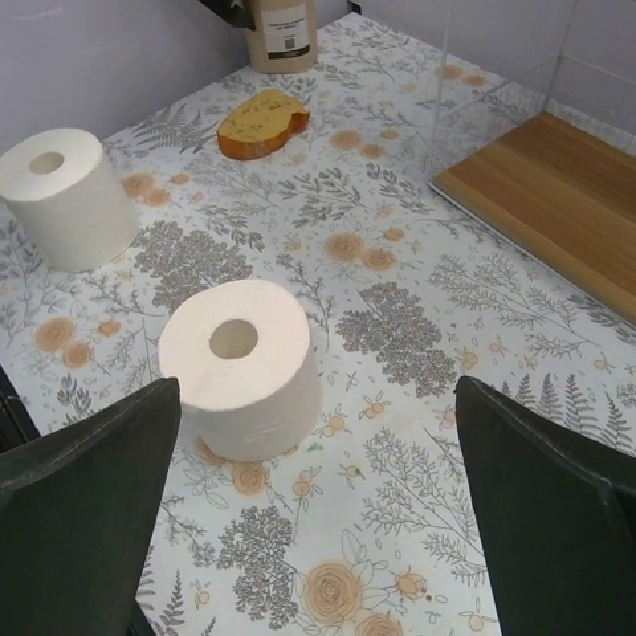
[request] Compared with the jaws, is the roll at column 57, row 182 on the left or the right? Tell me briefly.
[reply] Left, that's it.
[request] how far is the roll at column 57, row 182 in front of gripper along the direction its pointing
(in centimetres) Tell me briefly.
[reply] Still 33.3 cm.
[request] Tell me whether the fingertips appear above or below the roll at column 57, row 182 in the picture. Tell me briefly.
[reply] The fingertips appear below the roll at column 57, row 182 in the picture.
